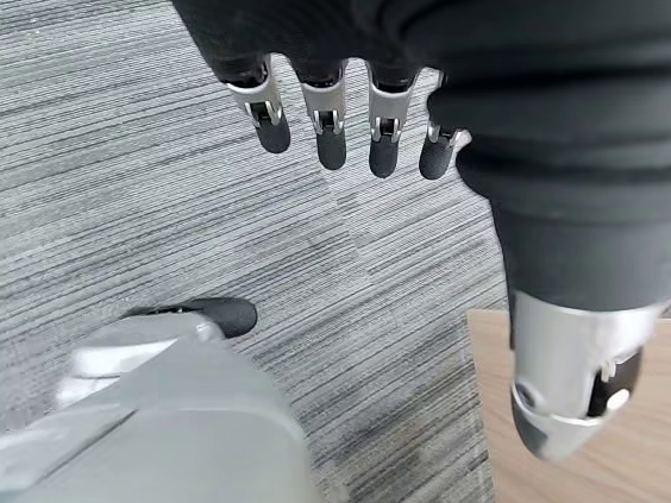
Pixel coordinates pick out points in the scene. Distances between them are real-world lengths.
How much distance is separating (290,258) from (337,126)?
1.603 feet

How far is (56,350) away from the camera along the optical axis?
54.7 centimetres

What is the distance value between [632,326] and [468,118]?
0.044 metres

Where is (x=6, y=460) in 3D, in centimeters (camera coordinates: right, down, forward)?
(-14.8, 9.4, 17.3)

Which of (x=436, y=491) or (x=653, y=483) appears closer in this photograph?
(x=653, y=483)

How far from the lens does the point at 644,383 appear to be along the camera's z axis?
0.383 metres

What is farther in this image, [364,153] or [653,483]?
[364,153]

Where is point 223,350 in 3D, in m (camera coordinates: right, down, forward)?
(-0.091, 0.080, 0.306)

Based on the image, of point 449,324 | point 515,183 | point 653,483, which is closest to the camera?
point 515,183

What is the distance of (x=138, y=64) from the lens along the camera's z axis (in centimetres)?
62.3

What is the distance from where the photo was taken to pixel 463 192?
75.7 cm

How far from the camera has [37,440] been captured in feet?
0.602

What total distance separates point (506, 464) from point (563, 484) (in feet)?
0.397

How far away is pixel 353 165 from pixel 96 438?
59.3 cm

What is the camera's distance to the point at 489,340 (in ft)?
2.033

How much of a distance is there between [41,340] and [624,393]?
0.673 m

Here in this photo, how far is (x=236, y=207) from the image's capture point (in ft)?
2.081

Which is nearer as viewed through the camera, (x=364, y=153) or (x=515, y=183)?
(x=515, y=183)

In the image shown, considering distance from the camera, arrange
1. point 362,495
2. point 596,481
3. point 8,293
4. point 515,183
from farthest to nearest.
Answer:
point 362,495
point 8,293
point 596,481
point 515,183

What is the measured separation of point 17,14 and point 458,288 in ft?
2.789

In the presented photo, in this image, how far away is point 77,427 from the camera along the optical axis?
19.1 centimetres

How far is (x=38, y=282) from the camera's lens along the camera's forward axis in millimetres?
551

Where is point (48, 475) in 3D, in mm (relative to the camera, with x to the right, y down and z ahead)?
(-123, 96, 164)
